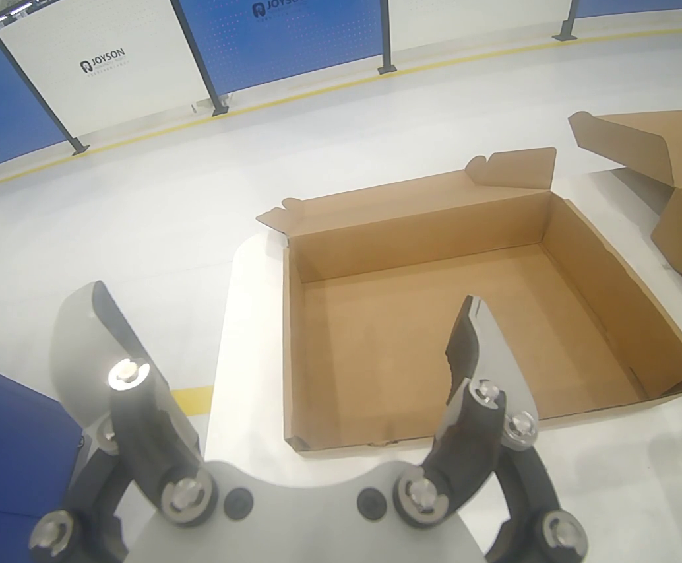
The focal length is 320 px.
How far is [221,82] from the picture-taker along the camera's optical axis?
2.791m

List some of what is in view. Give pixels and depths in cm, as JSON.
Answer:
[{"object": "white tabletop", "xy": [614, 465], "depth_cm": 25.2}, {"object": "shallow open brown cardboard box", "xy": [390, 326], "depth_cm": 36.1}]

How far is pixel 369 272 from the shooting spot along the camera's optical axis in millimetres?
412

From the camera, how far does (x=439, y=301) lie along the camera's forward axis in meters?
0.373

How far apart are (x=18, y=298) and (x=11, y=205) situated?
1568 mm

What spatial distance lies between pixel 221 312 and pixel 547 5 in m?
3.489

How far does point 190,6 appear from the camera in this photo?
7.515 ft

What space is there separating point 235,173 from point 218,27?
139.9 cm

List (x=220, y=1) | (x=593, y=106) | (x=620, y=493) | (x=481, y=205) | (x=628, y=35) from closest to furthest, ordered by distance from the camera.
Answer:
1. (x=620, y=493)
2. (x=481, y=205)
3. (x=593, y=106)
4. (x=220, y=1)
5. (x=628, y=35)

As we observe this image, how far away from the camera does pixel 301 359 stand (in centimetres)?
32.4

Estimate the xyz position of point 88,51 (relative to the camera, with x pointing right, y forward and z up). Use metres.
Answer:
(-2.166, 2.398, 1.992)

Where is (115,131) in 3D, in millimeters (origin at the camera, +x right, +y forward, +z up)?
(-2321, 2991, 1555)

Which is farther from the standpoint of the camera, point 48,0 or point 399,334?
point 48,0

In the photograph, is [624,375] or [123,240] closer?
[624,375]

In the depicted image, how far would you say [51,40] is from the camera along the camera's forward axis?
2.273 metres

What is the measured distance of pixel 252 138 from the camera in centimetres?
243.0

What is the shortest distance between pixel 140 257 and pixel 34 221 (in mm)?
1408

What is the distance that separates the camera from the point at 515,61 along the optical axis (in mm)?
2590
